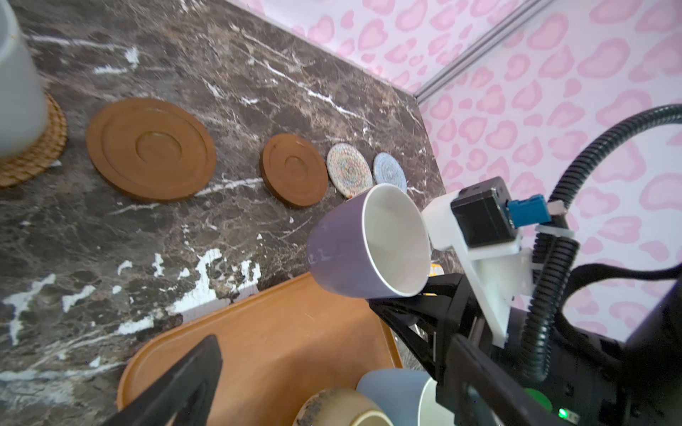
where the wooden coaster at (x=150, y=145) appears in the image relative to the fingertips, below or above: above
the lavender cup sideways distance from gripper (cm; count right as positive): +1.8
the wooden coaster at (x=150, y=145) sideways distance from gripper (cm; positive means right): -18.6
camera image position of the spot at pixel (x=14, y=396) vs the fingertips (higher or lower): lower
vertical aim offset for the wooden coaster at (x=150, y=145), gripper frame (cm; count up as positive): +3.4
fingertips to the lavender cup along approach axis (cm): 8.5
